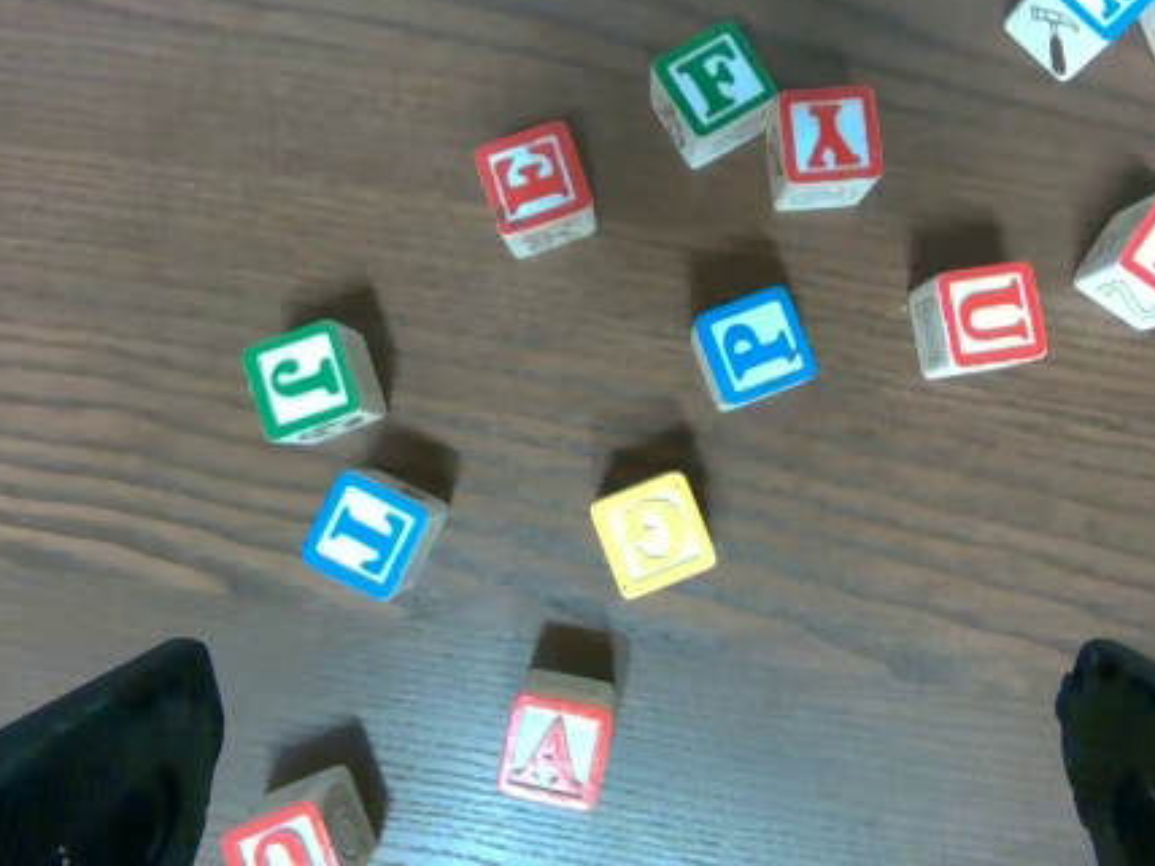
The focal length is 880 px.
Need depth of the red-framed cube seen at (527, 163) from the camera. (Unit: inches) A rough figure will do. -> 11
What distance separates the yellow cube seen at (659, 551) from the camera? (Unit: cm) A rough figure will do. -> 26
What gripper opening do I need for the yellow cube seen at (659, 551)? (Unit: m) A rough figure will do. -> 0.03
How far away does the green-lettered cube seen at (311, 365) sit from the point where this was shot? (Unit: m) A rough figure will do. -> 0.27
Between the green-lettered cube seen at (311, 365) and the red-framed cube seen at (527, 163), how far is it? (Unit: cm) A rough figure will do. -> 9
